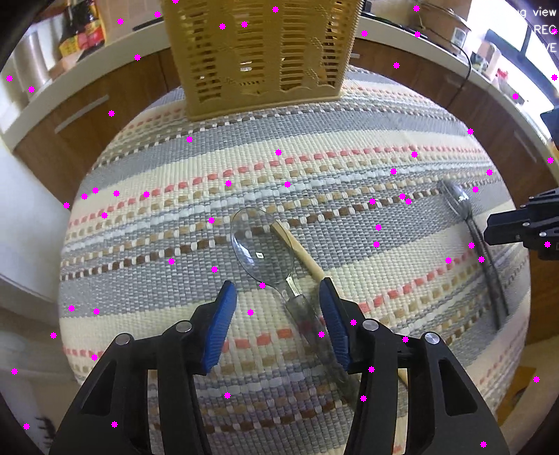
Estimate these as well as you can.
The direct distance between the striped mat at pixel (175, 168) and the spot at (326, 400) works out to 0.210 m.
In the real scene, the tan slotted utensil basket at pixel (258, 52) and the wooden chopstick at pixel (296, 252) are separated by 0.178 m, point to point.
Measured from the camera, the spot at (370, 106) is 0.218 m away.
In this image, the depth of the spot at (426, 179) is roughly 0.172 m.
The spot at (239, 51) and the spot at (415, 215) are 0.209 m apart.
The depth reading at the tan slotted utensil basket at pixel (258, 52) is 0.143 m.
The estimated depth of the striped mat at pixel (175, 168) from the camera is 0.167 m.
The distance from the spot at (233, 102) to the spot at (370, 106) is 0.166 m.
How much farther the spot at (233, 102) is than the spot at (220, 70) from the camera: 0.037 m.
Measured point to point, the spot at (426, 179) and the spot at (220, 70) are 0.223 m apart.
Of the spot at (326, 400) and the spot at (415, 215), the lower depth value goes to the spot at (326, 400).
